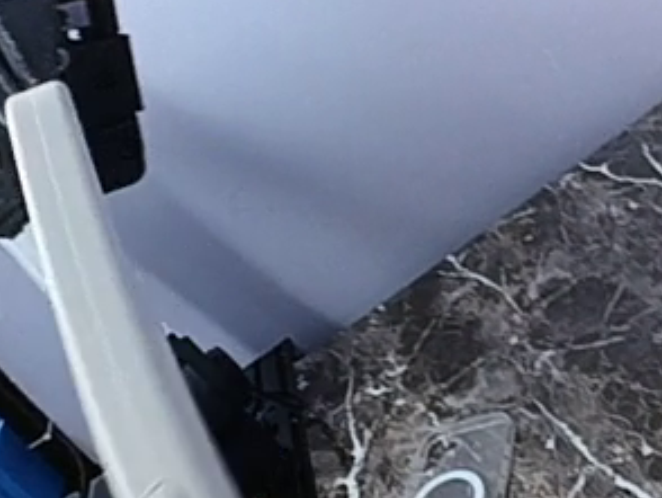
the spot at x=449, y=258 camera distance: 75 cm
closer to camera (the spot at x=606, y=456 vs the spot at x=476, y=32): the spot at x=606, y=456
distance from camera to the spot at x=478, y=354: 60 cm
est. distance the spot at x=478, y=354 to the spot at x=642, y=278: 14 cm
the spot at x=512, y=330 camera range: 60 cm
